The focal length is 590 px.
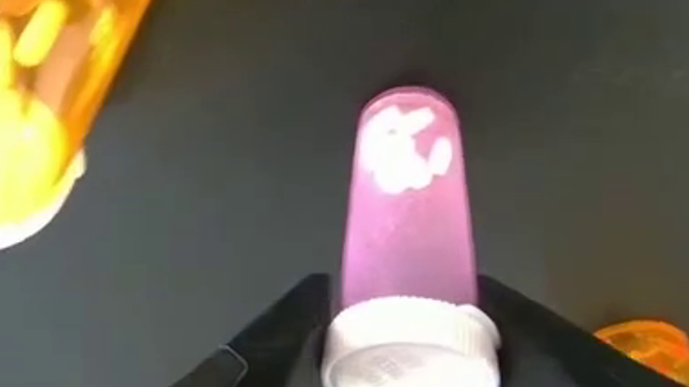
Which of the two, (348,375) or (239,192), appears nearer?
(348,375)

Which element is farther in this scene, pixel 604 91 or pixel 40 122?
pixel 604 91

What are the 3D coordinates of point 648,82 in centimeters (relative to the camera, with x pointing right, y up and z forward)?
(6.4, 2.4, 12.3)

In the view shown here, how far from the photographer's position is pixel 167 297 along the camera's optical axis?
0.585 ft

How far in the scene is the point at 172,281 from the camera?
0.173m

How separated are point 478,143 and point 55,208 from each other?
9.0 cm

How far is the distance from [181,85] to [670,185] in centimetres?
11.8

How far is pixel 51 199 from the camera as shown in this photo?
10.3cm

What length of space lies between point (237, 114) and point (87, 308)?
9.4 cm

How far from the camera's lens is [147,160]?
0.141 m

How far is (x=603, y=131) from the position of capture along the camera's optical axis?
13.2cm

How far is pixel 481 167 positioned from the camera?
0.459 feet

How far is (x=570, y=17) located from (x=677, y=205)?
65mm

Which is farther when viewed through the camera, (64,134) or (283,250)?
(283,250)

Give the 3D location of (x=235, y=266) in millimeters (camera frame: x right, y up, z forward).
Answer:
(-31, -21, 168)

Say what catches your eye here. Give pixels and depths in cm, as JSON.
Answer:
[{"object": "slim pink bottle", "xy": [405, 235], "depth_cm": 9.4}]

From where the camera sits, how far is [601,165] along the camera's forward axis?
139 millimetres

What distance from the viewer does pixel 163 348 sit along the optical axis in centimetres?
19.9
